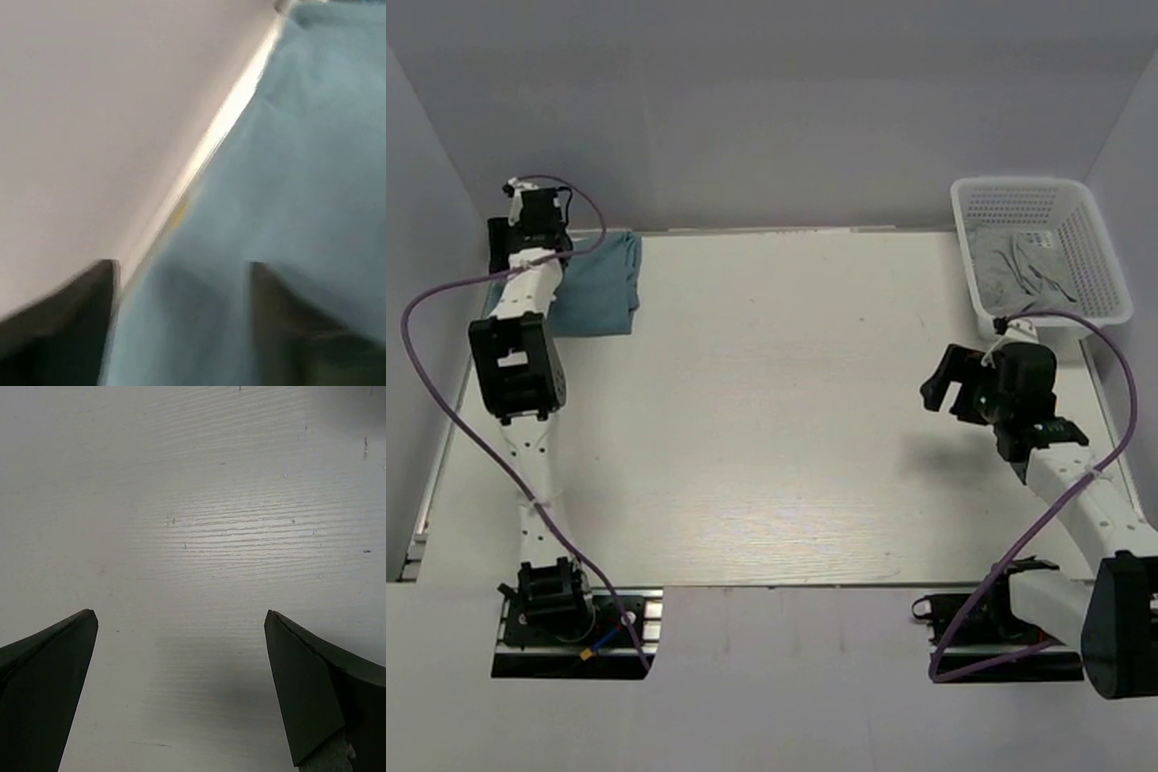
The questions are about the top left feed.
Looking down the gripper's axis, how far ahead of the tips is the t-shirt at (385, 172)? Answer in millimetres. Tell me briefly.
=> 45 mm or so.
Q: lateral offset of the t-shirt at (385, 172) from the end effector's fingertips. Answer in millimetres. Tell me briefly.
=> My estimate is 80 mm right.
